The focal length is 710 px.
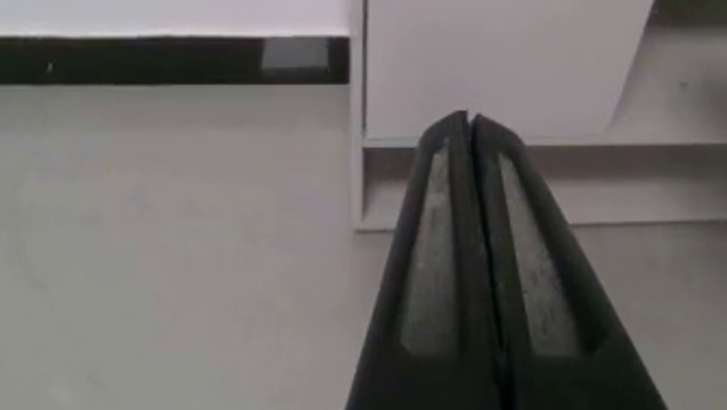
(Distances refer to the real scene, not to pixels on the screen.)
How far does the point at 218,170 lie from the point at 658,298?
0.43 m

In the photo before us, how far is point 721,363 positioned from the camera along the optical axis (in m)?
0.58

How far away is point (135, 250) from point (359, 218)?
0.651 feet

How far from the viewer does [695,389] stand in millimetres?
563

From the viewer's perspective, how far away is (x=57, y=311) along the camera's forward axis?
603 millimetres

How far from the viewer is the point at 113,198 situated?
680mm

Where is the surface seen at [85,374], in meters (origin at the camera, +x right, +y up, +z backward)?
(-0.213, -0.130, -0.568)

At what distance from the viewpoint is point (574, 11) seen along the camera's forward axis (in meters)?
0.49

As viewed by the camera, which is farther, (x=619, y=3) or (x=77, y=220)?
(x=77, y=220)

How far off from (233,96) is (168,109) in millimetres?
68

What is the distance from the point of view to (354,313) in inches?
23.96

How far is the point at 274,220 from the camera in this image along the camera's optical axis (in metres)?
0.67

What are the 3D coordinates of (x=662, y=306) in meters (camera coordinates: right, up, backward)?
(0.265, -0.090, -0.617)

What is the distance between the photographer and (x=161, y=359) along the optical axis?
0.58m

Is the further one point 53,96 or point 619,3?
point 53,96

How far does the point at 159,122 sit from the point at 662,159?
0.51m

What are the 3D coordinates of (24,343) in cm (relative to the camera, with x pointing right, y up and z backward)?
(-26.7, -10.9, -58.4)

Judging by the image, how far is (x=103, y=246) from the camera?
2.119 ft

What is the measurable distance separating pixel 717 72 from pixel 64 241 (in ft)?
1.99

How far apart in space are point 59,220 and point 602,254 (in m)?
0.50

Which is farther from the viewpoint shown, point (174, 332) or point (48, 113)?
point (48, 113)
